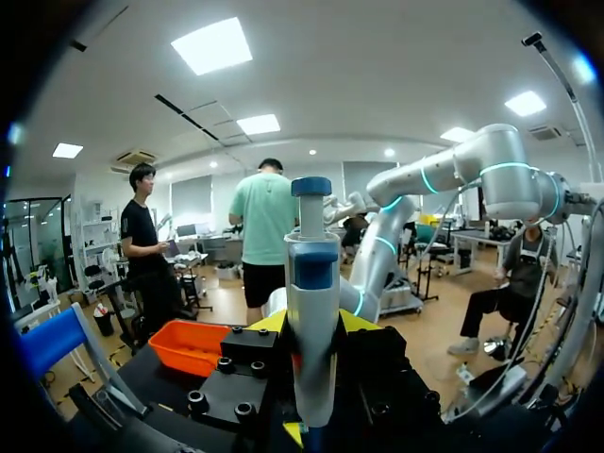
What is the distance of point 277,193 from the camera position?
126.6 centimetres

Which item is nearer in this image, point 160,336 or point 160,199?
point 160,336

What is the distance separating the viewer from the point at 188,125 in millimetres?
2224

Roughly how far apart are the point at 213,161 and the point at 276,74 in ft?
9.873

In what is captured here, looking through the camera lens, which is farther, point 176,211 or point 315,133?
point 176,211

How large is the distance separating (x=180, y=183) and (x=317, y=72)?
5362mm

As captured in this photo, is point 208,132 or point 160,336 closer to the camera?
point 160,336

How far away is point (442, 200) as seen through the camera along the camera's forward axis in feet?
15.595

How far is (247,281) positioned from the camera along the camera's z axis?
4.445 feet

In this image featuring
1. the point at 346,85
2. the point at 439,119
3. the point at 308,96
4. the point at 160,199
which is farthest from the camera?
the point at 160,199

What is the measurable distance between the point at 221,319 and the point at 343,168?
4595 mm

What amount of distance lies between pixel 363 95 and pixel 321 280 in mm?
2757

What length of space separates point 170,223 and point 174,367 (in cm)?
325.9

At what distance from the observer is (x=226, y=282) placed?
3343 millimetres

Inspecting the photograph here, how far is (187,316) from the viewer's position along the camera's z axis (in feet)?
3.725

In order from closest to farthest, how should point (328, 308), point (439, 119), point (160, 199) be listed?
point (328, 308)
point (439, 119)
point (160, 199)

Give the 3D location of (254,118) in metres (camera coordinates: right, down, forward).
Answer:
(-0.833, -1.705, 2.452)

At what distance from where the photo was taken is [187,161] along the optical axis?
3.463 metres

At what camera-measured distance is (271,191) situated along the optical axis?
125.3 centimetres

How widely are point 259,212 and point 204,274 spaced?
134.68 inches

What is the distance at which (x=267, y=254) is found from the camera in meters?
1.297

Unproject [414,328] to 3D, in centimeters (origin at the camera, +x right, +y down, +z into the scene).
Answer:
(101.5, 91.5, 164.3)

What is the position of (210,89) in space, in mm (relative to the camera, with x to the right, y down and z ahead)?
(-1116, -1627, 1555)
